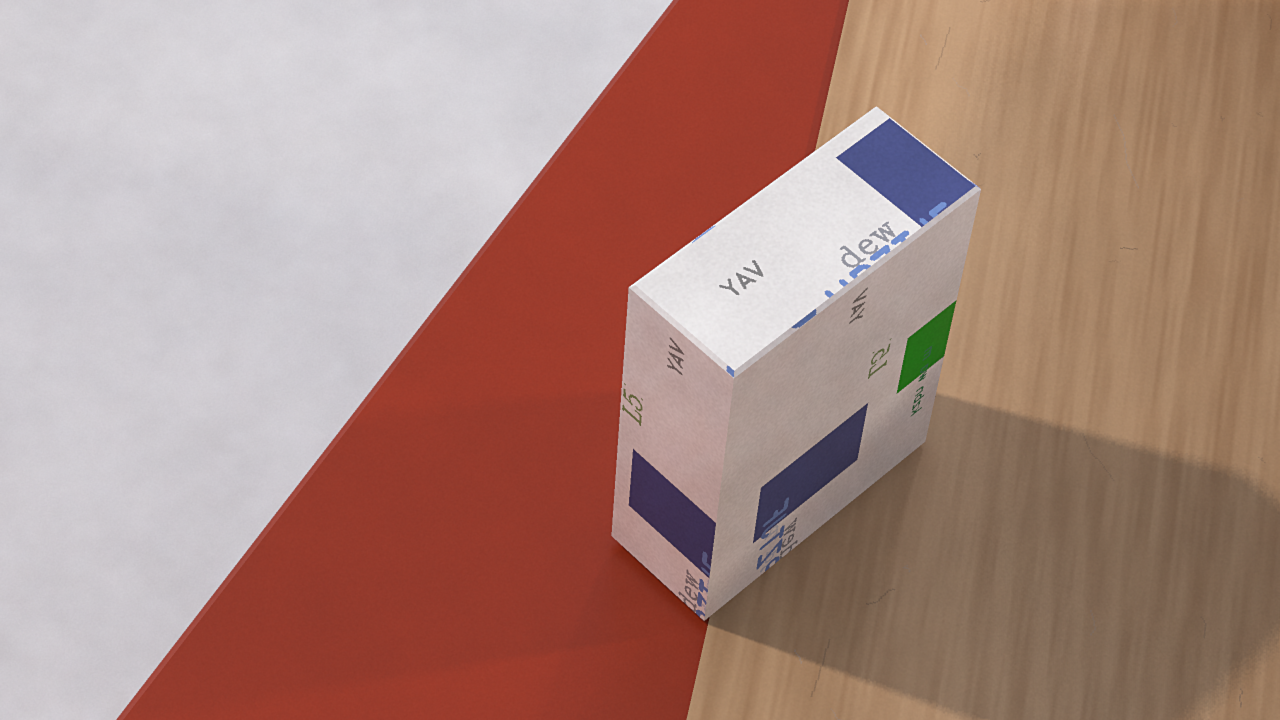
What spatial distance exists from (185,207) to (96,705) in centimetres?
30.1

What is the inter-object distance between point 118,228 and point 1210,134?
96.8cm

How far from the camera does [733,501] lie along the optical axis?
0.550 metres

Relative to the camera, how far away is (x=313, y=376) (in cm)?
149.2

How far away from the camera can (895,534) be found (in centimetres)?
59.5

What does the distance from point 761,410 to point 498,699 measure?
8.5 centimetres

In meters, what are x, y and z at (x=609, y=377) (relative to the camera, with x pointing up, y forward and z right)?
(-0.004, 0.617, -0.006)

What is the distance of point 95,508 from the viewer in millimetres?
1439

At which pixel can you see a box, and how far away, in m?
[787, 359], 0.525 m

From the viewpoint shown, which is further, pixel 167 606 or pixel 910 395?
pixel 167 606

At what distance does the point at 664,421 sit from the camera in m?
0.543

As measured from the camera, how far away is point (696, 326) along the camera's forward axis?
518 mm

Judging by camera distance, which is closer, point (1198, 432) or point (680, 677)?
point (680, 677)

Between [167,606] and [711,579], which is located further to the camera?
[167,606]

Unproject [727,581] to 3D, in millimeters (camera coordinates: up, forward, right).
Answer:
(-44, 575, 17)

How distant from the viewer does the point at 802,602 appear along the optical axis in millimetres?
585

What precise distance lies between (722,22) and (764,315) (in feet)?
0.564

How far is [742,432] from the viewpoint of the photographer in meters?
0.532
